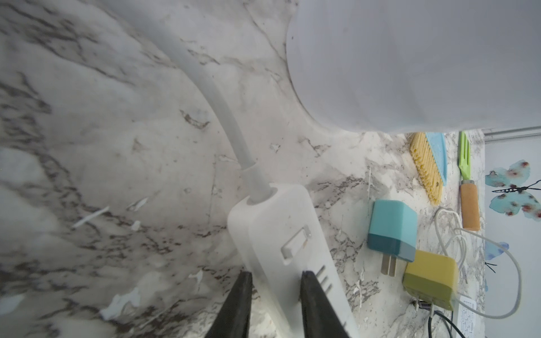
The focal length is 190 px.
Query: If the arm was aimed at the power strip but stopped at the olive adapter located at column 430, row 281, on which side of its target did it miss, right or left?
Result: Right
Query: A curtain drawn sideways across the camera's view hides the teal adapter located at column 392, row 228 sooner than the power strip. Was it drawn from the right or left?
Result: Right
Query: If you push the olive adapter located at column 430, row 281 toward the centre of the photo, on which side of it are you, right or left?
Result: Right
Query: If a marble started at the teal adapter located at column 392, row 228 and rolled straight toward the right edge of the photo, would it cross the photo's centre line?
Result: No
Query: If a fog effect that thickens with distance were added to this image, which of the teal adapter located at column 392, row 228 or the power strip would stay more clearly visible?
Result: The power strip
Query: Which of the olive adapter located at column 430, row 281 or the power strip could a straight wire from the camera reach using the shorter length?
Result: The power strip
